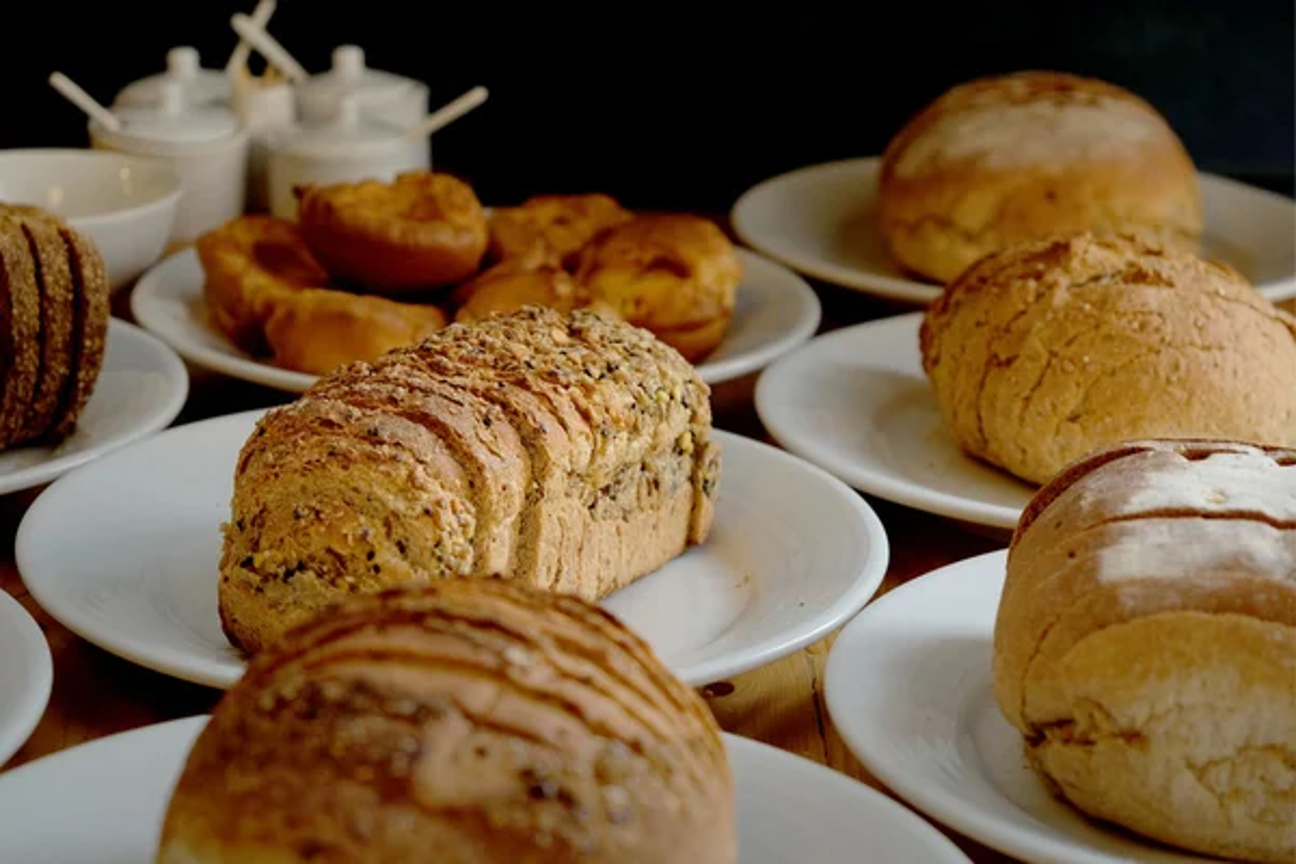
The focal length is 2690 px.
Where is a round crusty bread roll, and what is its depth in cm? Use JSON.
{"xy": [1033, 171], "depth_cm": 132.5}
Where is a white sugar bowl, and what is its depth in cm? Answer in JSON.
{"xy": [340, 154], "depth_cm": 143.5}
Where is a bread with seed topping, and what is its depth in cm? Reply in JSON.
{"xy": [471, 471], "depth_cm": 95.0}
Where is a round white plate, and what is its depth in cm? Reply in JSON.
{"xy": [679, 608], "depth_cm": 102.6}
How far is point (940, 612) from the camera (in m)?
0.97
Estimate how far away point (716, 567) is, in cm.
105.7
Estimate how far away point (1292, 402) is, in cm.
109.8
